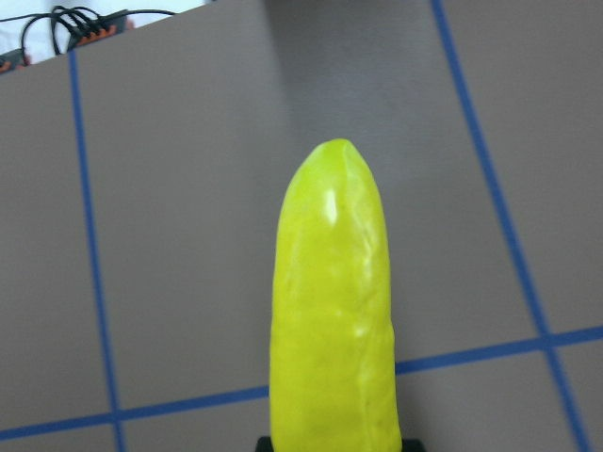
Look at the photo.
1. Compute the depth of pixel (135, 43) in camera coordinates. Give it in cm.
roughly 49 cm
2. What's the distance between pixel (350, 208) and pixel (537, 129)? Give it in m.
roughly 0.33 m
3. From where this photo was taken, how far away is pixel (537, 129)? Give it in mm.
roughly 384 mm
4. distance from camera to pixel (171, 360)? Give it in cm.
roughly 42 cm
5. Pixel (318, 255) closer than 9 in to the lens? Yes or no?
yes
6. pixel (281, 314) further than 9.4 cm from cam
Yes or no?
yes
